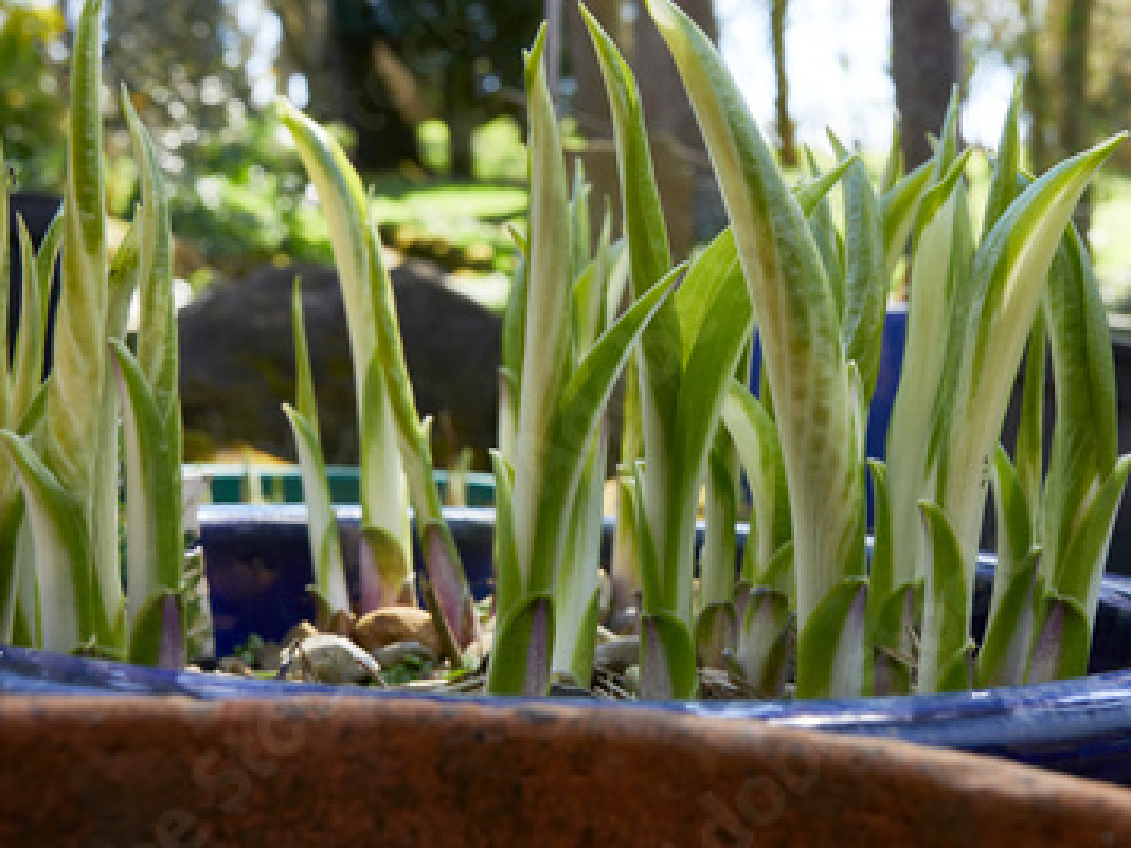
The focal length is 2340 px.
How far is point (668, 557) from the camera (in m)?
0.687
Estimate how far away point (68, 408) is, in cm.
67.5
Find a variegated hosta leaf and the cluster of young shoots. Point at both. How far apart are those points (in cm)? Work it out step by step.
Variegated hosta leaf: at (779, 306), depth: about 64.1 cm
Cluster of young shoots: at (802, 417), depth: about 65.1 cm
Difference in the image plane: about 3.2 cm
Depth difference = 65.1 - 64.1 = 1.0 cm
Distance = sqrt(difference in the image plane^2 + depth difference^2) = sqrt(3.2^2 + 1.0^2) = 3.4 cm
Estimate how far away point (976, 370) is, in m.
0.671
